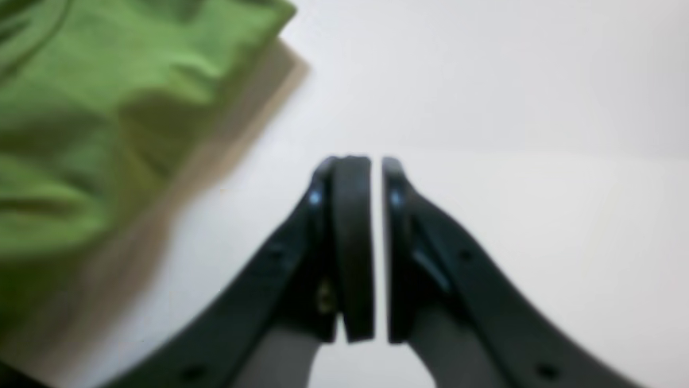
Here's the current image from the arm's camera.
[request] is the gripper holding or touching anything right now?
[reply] No, it doesn't appear to be holding or touching anything.
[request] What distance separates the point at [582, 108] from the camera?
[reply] The point at [582, 108] appears at a camera distance of 220 mm.
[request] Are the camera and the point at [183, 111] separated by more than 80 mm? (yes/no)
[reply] yes
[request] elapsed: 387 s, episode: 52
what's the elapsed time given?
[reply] 387 s
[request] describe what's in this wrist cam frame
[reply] A dark two-fingered gripper points over a plain white surface, with a crumpled green cloth off to the left.
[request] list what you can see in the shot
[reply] A green cloth, a white surface and black gripper fingers.
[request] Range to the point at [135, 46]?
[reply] Seen from the camera, the point at [135, 46] lies at a depth of 194 mm.
